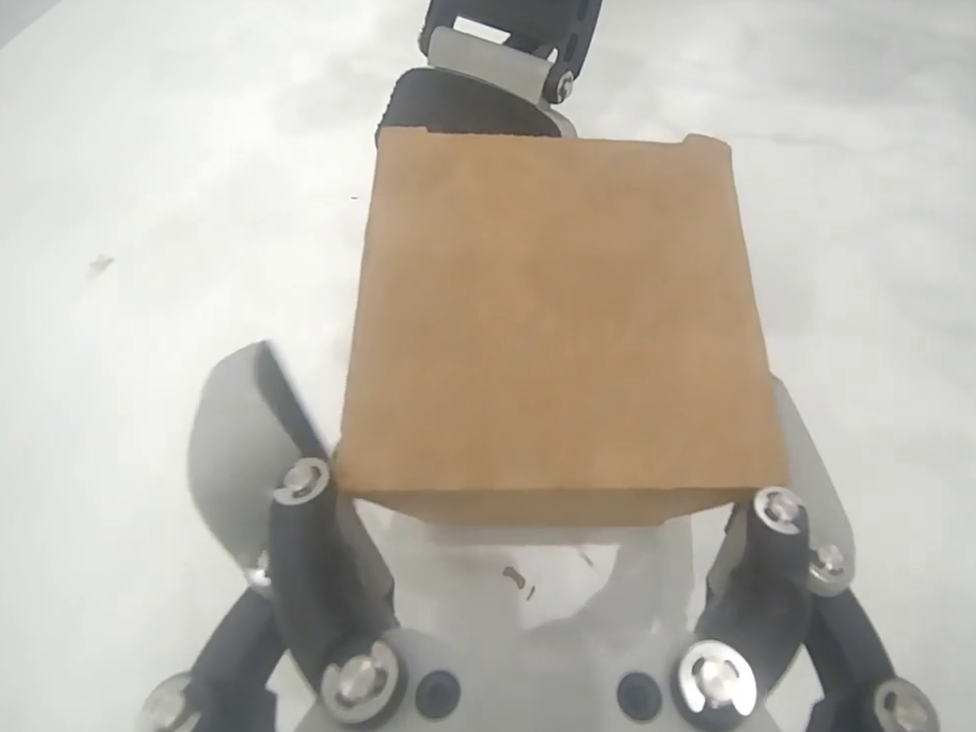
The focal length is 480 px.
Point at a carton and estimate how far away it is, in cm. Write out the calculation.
Pixel: (557, 321)
Endpoints: (355, 324), (762, 336)
Apparent size = sqrt((762 - 355)^2 + (336 - 324)^2) = 407 px
Real size ≈ 8.0 cm
Depth = focal length * real size / apparent size = 480 * 8.0 / 407 = 9.4 cm
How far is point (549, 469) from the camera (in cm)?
8.4
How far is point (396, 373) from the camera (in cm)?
8.8
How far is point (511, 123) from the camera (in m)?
0.134
